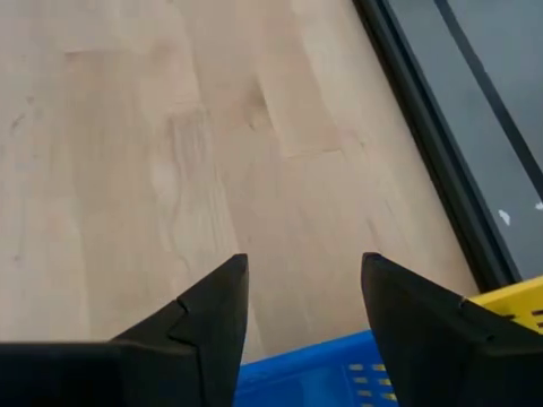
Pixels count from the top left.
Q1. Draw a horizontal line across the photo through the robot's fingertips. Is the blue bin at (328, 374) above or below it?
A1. In the photo, the blue bin at (328, 374) is below the robot's fingertips.

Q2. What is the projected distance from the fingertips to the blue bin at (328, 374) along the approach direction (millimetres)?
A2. Counting only the direction the gripper points, the blue bin at (328, 374) is ahead of the jaw tips by 70 mm.

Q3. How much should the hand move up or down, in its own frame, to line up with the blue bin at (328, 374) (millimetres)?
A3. The TCP, moving up or down in the end effector's frame to center on the blue bin at (328, 374), needs to go 113 mm down.

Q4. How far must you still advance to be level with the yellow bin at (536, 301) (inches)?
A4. The along-axis distance from the fingertips to the yellow bin at (536, 301) works out to 3.3 in.

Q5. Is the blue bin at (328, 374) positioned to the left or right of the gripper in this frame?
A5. From the hand's current position, the blue bin at (328, 374) is to the right.

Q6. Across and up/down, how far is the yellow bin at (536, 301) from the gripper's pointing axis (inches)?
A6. To center the yellow bin at (536, 301) on the tool axis, the gripper moves 5.8 in right and 2.8 in down.

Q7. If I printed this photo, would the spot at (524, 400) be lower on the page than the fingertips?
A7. Yes.

